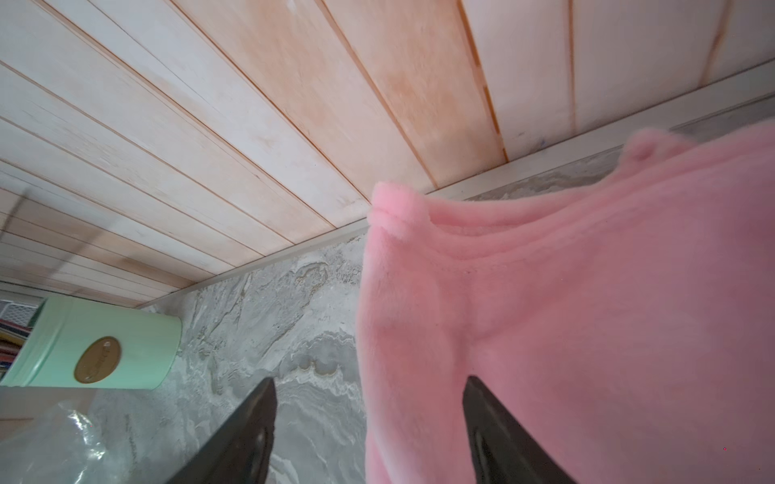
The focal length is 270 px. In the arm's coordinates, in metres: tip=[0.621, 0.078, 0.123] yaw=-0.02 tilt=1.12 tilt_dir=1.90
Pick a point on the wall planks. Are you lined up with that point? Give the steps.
Wall planks: pixel (168, 147)
Where the gripper would land if it went straight down: (471, 403)
Error right in the picture ≈ -0.186 m
Error up in the picture ≈ 0.185 m
Picture right, in the arm's axes = (cos(yaw), sin(yaw)) = (cos(-0.02), sin(-0.02)) = (1.000, -0.020)
Picture up, in the arm's axes = (-sin(yaw), cos(yaw)) = (0.020, 1.000)
Move = error right · picture right + error up · picture up = -0.186 · (1.000, -0.020) + 0.185 · (0.020, 1.000) = (-0.182, 0.189) m
Goal = tip + move = (0.621, 0.078) + (-0.182, 0.189) = (0.439, 0.267) m
Distance to move = √((-0.182)² + 0.189²) = 0.262 m
Lined up (within 0.02 m)? 0.262 ≥ 0.02, so no
